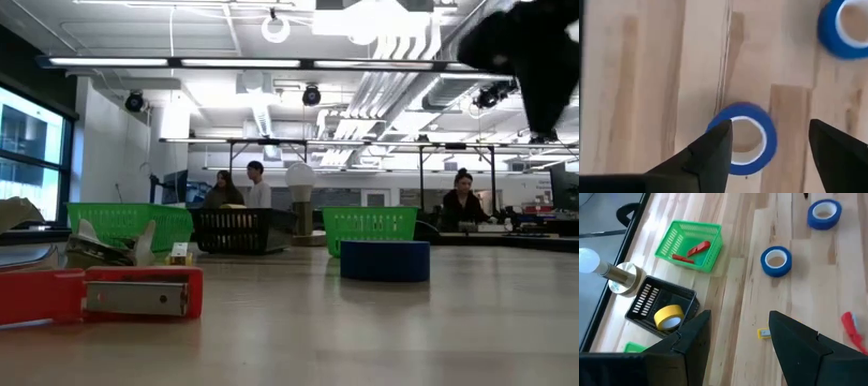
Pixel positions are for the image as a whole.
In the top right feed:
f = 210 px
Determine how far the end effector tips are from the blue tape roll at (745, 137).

10.7 centimetres

